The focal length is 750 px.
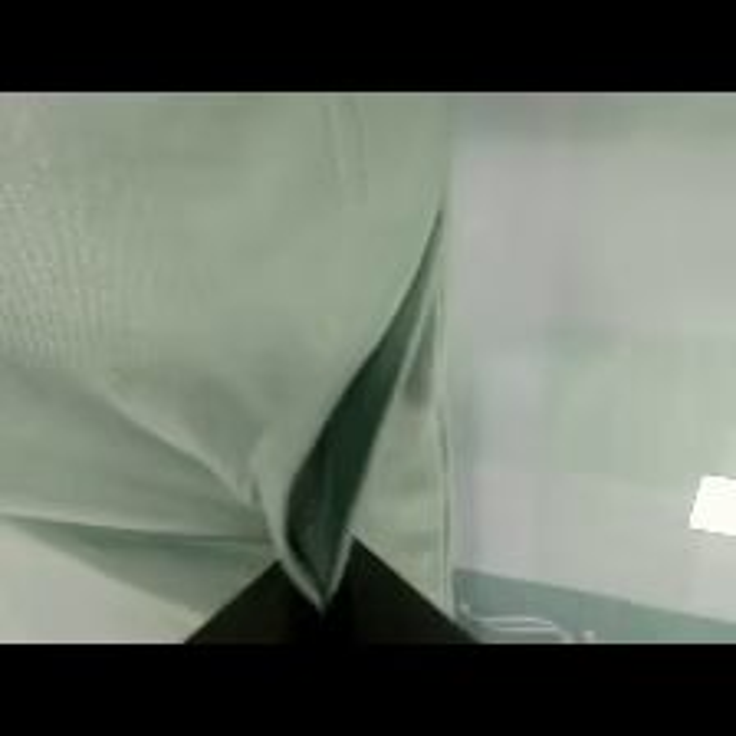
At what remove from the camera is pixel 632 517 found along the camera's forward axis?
0.205 m

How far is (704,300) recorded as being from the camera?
16.4cm

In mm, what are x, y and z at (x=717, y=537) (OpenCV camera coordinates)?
(105, 34, 199)

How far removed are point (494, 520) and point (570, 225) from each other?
3.67 inches

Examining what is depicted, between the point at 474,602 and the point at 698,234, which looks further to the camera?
the point at 474,602

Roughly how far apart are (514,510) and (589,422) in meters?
0.039

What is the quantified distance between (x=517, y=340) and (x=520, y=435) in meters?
0.029

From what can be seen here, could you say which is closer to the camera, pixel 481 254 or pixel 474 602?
pixel 481 254

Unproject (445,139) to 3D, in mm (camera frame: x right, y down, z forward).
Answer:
(27, -59, 164)

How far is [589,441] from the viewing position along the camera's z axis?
195mm

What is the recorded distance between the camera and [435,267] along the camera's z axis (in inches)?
7.20

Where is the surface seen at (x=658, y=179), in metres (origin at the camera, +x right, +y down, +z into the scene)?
(0.069, -0.047, 0.153)

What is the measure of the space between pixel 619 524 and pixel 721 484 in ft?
0.094

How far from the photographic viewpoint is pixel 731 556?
0.659ft

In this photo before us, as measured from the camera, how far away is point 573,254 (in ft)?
0.551

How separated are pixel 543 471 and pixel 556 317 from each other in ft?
0.158

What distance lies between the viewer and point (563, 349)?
0.182 metres

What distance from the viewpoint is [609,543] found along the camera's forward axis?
0.212 m

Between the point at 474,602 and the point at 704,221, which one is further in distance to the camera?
the point at 474,602

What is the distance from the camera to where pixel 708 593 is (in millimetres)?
210

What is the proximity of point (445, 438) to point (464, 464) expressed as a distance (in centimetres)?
1.0
